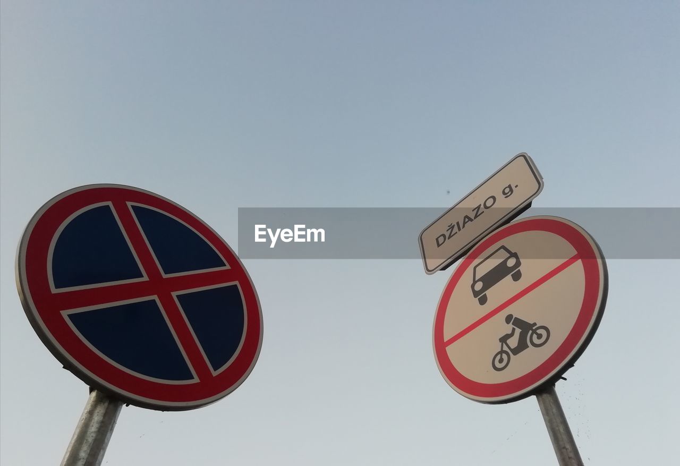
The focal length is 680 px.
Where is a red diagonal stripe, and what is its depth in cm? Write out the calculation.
Position in the image: (512, 300)
Opposite edges: (444, 346), (577, 256)
Span in pixels = sqrt((577 - 444)**2 + (346 - 256)**2) = 161 px
True span ~ 44.6 cm
Distance = focal length * true span / span in pixels = 680 * 44.6 / 161 = 188.4 cm
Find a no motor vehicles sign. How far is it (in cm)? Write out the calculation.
Position in the image: (519, 308)
Opposite edges: (456, 389), (583, 230)
Span in pixels = sqrt((583 - 456)**2 + (389 - 230)**2) = 203 px
True span ~ 56.2 cm
Distance = focal length * true span / span in pixels = 680 * 56.2 / 203 = 188.3 cm
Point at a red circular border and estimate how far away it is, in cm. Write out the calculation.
Position in the image: (87, 354)
Opposite edges: (31, 223), (235, 387)
Span in pixels = sqrt((235 - 31)**2 + (387 - 223)**2) = 262 px
True span ~ 62.8 cm
Distance = focal length * true span / span in pixels = 680 * 62.8 / 262 = 163.0 cm
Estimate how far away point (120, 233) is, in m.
1.785
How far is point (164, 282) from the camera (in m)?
1.761
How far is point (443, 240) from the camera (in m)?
2.373
